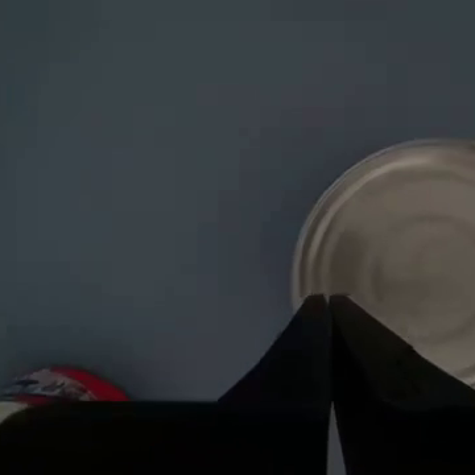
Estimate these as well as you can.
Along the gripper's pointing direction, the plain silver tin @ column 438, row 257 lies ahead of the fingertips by 2.9 cm.
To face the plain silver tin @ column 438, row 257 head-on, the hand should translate 3.8 cm to the right and 0.3 cm up.
